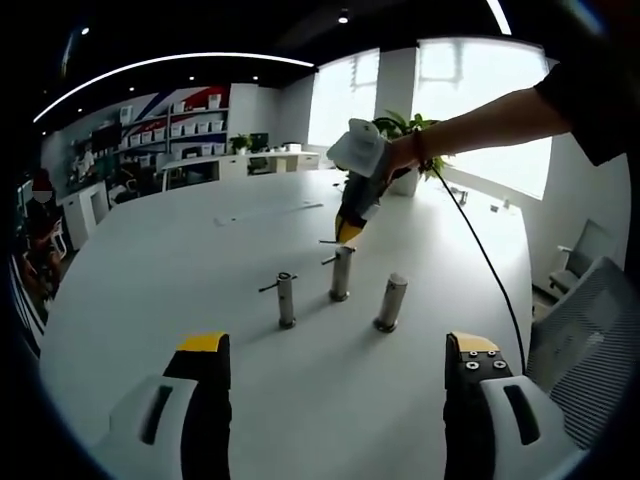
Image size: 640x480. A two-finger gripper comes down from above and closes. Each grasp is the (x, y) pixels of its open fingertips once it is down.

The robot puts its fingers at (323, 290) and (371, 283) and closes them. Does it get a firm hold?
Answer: No

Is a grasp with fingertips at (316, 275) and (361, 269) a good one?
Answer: Yes

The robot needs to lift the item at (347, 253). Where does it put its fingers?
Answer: [[330, 267], [352, 279]]

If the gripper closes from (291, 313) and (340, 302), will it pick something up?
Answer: No

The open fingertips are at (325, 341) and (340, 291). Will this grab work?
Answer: No

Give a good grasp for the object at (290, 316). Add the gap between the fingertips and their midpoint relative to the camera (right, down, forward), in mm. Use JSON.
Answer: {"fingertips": [[246, 303], [320, 297]], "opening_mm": 73, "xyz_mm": [-47, 56, 197]}

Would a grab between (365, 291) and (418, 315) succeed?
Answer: Yes

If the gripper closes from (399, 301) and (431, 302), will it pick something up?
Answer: No

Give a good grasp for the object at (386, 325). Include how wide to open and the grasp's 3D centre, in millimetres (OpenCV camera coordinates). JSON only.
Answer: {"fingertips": [[372, 300], [408, 304]], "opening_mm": 38, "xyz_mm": [59, 60, 205]}

